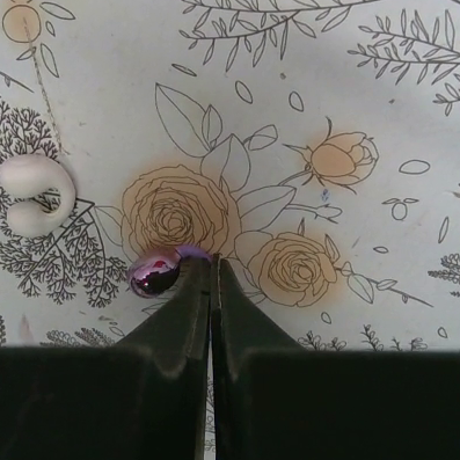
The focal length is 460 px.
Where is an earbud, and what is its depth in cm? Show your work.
Location: (28, 175)
Opposite edges: (28, 154), (47, 233)
Span in the image = sqrt((47 - 28)^2 + (233 - 154)^2) = 81 px
True span ≈ 2.7 cm
Distance from the camera = focal length * true span / span in the image = 460 * 2.7 / 81 = 15.3 cm
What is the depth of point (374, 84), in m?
0.13
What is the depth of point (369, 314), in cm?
15.0
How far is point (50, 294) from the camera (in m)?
0.17
